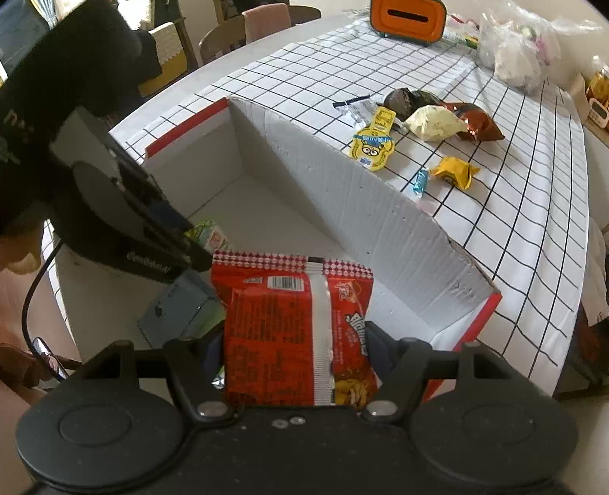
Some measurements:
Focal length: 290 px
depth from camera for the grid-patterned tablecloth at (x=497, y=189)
315 millimetres from the camera.
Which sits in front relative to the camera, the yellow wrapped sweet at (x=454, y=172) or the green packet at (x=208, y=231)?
The green packet is the nearer one.
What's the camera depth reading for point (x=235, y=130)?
It's 273 millimetres away.
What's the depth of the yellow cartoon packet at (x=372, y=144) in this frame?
Estimated at 332 millimetres.
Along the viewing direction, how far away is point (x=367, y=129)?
The depth is 342 millimetres.
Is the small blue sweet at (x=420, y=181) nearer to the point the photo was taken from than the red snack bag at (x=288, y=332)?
No.
